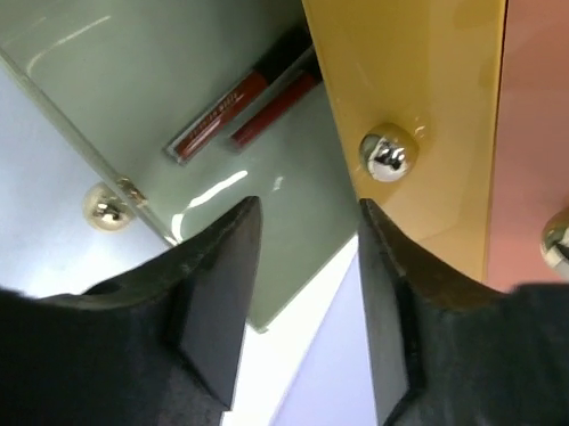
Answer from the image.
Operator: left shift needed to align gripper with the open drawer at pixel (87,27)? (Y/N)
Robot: Y
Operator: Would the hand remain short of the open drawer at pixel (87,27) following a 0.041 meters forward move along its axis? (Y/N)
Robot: Y
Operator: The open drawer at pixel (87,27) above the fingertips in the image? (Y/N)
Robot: Y
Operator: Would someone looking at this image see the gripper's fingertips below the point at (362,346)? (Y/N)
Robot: N
